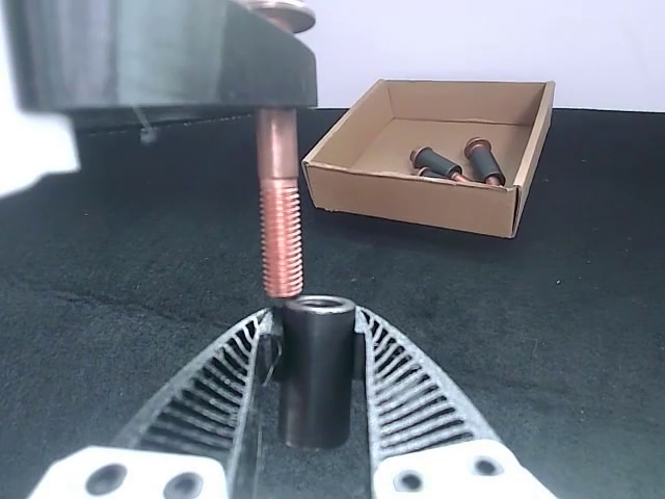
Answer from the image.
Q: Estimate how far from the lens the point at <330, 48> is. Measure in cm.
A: About 46.3 centimeters
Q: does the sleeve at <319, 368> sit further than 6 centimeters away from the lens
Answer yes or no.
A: Yes
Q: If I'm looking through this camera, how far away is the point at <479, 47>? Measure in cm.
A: About 41.1 centimeters
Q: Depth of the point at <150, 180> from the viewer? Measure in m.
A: About 0.449 meters
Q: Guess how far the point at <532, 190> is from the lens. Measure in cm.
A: About 33.9 centimeters
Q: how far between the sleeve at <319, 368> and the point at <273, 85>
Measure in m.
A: About 0.069 meters
